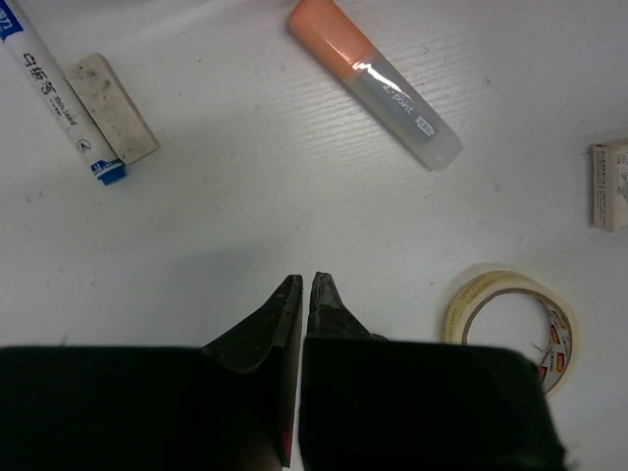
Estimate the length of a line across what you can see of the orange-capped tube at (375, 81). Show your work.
Physical size ≈ 2.3 cm
Edge pixels: (359, 97), (392, 65)
Apparent size = sqrt((392 - 359)^2 + (97 - 65)^2) = 46 px
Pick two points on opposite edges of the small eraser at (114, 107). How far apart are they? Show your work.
Physical size ≈ 2.2 cm
Edge pixels: (94, 120), (130, 98)
Apparent size = sqrt((130 - 94)^2 + (120 - 98)^2) = 42 px
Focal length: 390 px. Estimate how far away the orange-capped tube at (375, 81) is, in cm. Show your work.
Depth = focal length * physical size / apparent size = 390 * 2.3 / 46 = 19.5 cm
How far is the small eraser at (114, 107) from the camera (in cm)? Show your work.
Depth = focal length * physical size / apparent size = 390 * 2.2 / 42 = 20.4 cm
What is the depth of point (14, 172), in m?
0.209
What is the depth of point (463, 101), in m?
0.221
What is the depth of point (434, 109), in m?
0.221
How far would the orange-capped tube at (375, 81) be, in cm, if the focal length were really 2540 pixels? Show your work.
Depth = focal length * physical size / apparent size = 2540 * 2.3 / 46 = 127.0 cm
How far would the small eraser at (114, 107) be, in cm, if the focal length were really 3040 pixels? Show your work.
Depth = focal length * physical size / apparent size = 3040 * 2.2 / 42 = 159.2 cm
